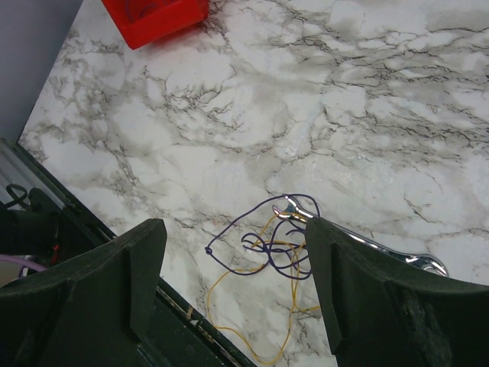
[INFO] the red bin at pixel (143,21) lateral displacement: Left by 0.12 m.
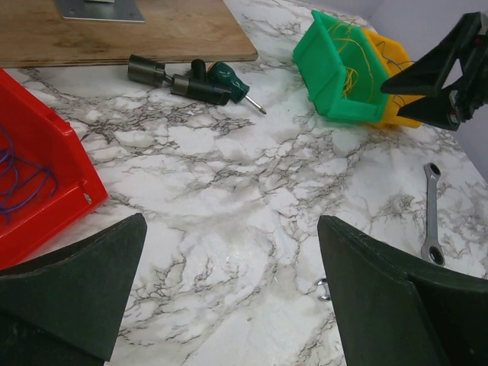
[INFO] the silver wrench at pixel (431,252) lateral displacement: Right by 0.28 m.
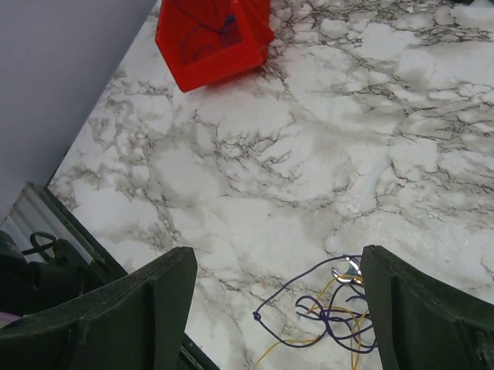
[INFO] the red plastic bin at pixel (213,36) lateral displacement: Left by 0.10 m.
